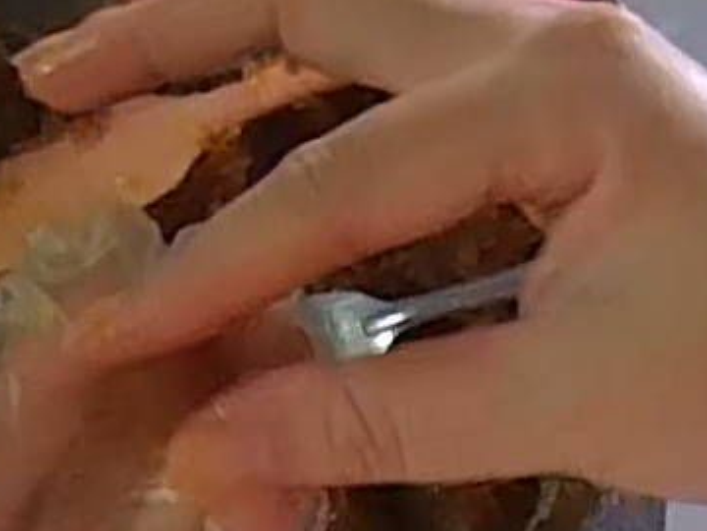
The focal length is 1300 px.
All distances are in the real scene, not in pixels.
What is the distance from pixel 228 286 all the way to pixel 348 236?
19 millimetres

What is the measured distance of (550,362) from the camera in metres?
0.182

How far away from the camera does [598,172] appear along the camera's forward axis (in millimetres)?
182

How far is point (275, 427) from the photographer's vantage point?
7.31 inches

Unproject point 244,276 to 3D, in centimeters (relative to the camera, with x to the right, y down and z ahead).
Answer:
(-1.6, 0.2, 18.7)

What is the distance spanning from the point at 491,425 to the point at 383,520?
0.133 meters

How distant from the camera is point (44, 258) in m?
0.201

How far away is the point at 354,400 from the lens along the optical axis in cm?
18.4

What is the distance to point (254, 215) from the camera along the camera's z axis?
7.32 inches

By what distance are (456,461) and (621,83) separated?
0.187ft

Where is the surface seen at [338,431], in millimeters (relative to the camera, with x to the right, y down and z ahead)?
(-2, 24, 184)

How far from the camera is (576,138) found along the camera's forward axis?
0.182m

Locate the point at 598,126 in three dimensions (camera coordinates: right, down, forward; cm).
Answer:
(3.3, -1.9, 18.1)

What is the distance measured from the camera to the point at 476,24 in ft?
0.659

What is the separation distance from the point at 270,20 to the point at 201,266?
0.047 metres

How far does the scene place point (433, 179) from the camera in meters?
0.185

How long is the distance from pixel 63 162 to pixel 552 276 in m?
0.191

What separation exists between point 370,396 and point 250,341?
0.096 feet
